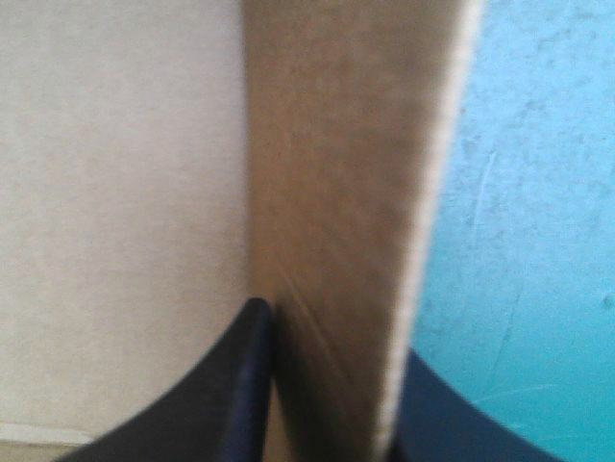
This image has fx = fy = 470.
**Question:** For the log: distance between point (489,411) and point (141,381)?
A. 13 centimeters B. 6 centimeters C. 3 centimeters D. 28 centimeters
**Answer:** A

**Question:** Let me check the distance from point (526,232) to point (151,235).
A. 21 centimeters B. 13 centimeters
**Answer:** B

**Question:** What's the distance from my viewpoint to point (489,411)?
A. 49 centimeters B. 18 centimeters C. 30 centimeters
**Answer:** B

